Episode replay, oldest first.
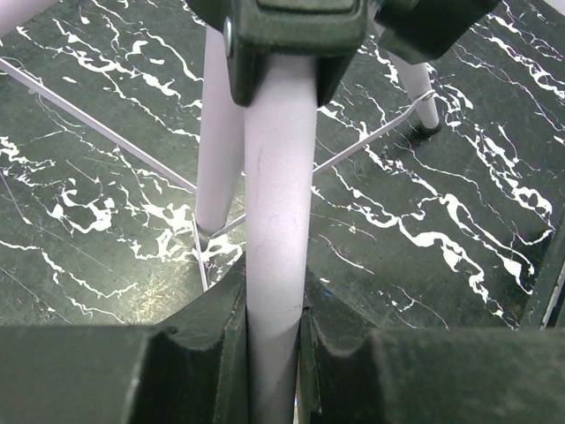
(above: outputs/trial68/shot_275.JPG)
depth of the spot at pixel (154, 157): 291 millimetres
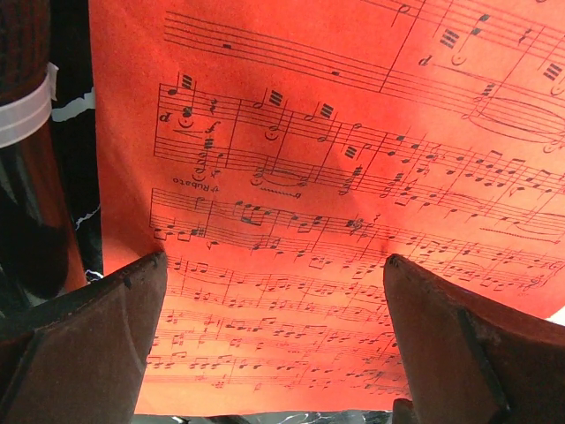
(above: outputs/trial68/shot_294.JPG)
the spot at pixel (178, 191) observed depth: 123 millimetres
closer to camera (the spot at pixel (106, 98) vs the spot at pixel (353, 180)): the spot at pixel (106, 98)
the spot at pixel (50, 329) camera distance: 74 millimetres
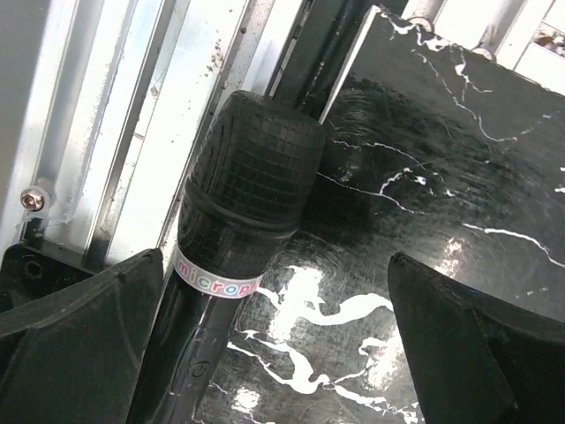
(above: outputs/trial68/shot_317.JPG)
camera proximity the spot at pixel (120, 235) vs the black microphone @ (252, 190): the black microphone @ (252, 190)
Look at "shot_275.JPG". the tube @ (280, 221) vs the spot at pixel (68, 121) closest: the tube @ (280, 221)
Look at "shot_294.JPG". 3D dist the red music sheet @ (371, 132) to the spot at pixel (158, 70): 62 millimetres
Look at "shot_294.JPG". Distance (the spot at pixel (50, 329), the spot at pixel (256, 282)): 90 millimetres
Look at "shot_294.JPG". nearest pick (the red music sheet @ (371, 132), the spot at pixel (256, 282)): the red music sheet @ (371, 132)
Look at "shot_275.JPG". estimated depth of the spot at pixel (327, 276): 293 millimetres
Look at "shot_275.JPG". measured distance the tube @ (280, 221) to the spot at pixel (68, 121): 274 millimetres
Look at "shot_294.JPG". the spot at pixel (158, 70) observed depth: 97 millimetres
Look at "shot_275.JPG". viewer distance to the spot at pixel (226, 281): 110 millimetres
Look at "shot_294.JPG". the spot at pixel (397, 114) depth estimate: 111 millimetres
